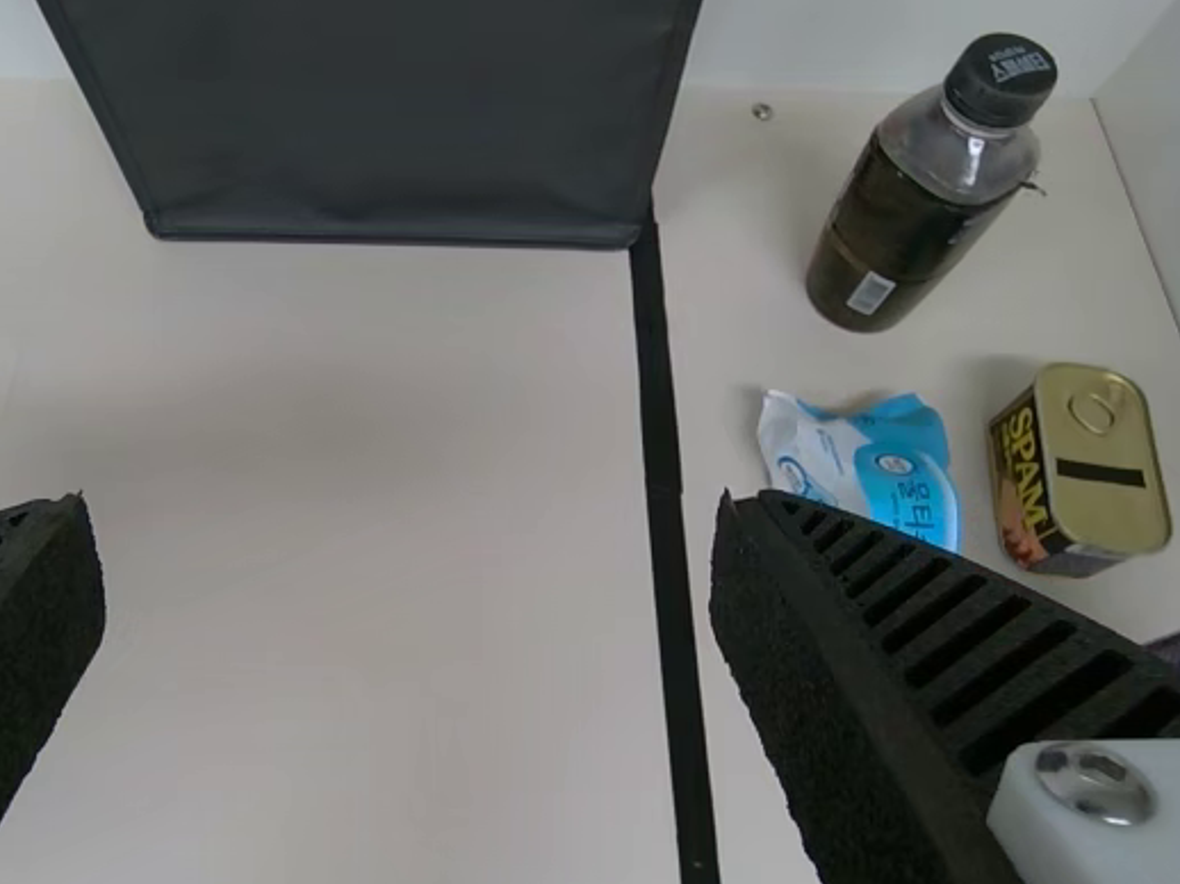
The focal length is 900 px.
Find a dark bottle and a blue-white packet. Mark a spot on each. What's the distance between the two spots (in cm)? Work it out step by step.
Dark bottle: pixel (914, 201), depth ≈ 43.5 cm
Blue-white packet: pixel (866, 463), depth ≈ 43.1 cm
Gap in the image plane ≈ 13.1 cm
Depth gap = 43.5 - 43.1 = 0.4 cm
Straight-line distance = √(gap in the image plane² + depth gap²) = √(13.1² + 0.4²) = 13.1 cm
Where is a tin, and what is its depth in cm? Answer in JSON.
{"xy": [1078, 470], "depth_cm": 44.3}
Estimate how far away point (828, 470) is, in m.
0.437
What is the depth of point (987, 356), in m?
0.525
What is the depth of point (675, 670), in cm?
43.8
